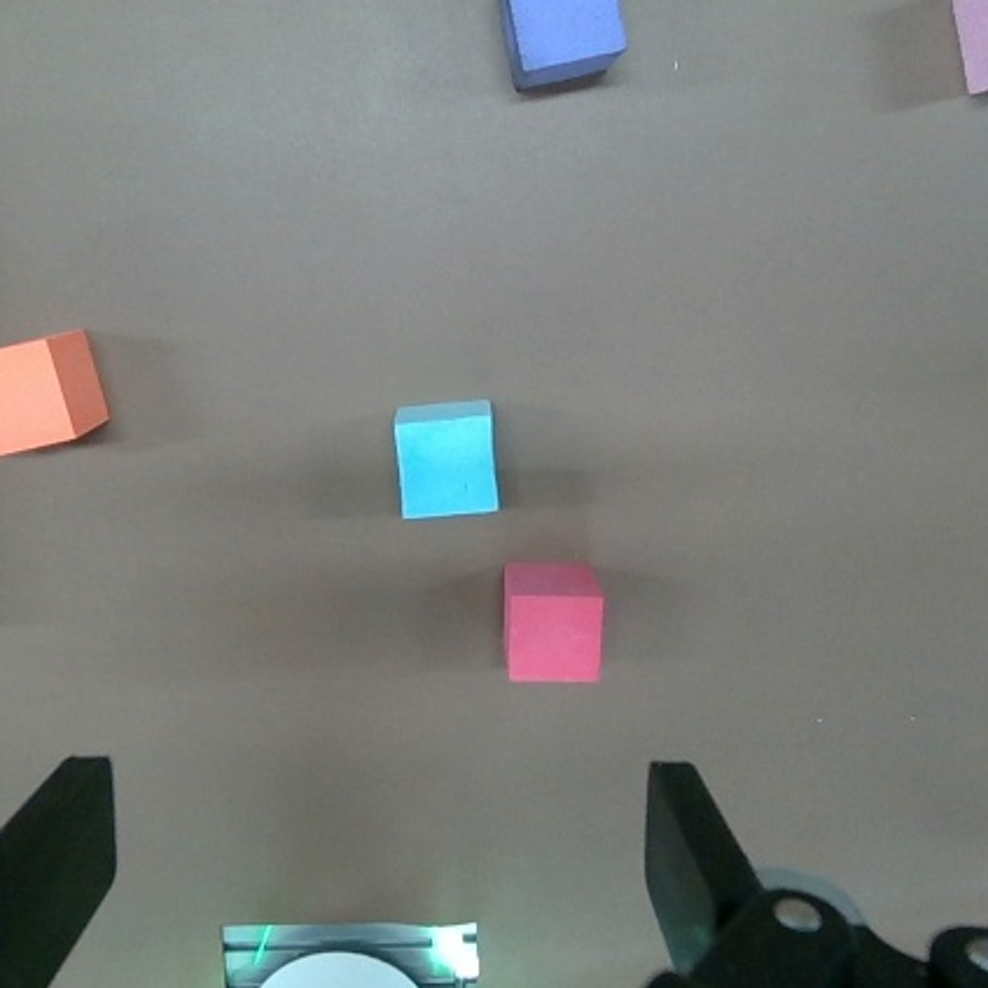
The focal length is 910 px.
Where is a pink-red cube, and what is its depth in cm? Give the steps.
Position in the image: (557, 603)
Edges: (554, 564), (554, 680)
Size in pixels = 680 - 564 = 116 px
Physical size ≈ 7.5 cm
Distance = focal length * physical size / size in pixels = 910 * 7.5 / 116 = 58.8 cm
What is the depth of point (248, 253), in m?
0.580
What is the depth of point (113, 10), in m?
0.548
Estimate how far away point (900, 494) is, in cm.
61.4
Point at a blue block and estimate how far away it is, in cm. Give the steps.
Position in the image: (442, 440)
Edges: (399, 463), (494, 456)
Size in pixels = sqrt((494 - 399)^2 + (463 - 456)^2) = 95 px
Physical size ≈ 5.7 cm
Distance = focal length * physical size / size in pixels = 910 * 5.7 / 95 = 54.6 cm
